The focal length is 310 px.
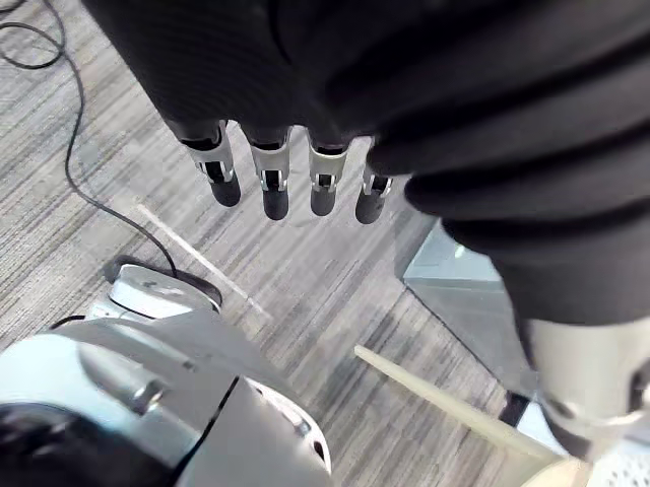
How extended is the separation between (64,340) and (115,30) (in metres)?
0.094

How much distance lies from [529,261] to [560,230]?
1.0 cm

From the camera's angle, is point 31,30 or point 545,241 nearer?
point 545,241

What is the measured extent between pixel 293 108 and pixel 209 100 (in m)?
0.023

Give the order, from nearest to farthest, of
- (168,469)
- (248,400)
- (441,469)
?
(168,469), (248,400), (441,469)

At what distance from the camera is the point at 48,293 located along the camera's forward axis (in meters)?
0.476

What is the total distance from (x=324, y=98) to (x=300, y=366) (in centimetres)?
61.3

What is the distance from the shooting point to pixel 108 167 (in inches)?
19.80

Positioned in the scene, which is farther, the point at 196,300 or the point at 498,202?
the point at 196,300

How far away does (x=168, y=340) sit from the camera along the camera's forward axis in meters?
0.126

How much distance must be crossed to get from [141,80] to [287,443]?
13.1 cm

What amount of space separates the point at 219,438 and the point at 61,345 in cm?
6.0

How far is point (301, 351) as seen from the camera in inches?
24.33

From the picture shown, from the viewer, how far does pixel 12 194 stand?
1.523ft

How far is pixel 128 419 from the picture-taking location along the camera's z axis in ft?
0.303

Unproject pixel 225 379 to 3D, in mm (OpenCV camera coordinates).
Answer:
(-44, 51, 125)

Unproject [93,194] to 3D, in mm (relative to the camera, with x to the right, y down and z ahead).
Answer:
(-387, -96, 497)

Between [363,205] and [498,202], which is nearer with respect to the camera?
[498,202]

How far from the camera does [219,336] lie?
174mm

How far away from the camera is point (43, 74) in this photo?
0.482 m

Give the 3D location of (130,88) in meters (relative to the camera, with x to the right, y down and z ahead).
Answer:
(-0.341, -0.277, 0.516)

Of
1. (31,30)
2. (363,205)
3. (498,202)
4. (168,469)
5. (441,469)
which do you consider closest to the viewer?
(498,202)

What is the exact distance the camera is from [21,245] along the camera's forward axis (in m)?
0.467
